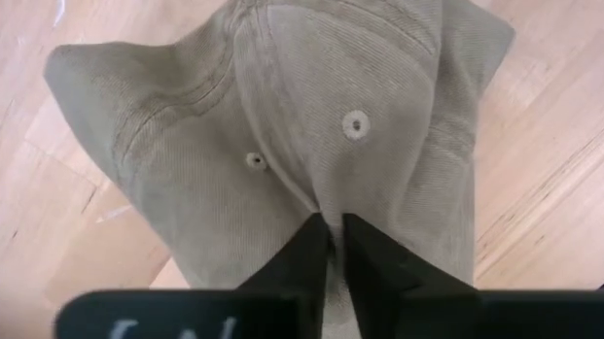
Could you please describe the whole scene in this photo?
A crumpled piece of grey-beige fabric with stitched seams and two small round, pale fastenings lies on a light wooden surface. The dark, blurry fingers of a gripper reach in from the bottom edge, close to the fabric.
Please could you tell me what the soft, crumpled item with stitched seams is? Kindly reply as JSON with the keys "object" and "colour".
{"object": "piece of fabric, possibly a garment", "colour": "grey-beige"}
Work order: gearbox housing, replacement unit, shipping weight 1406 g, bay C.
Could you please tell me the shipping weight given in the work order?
The shipping weight given is 1406 g.
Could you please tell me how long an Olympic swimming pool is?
An Olympic swimming pool is 50 metres long.
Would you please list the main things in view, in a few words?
Crumpled fabric, wooden surface, dark gripper
Find the distance between the point at 286,134 and pixel 531,24.
4.9 inches
Range to the point at 286,134?
4.6 inches
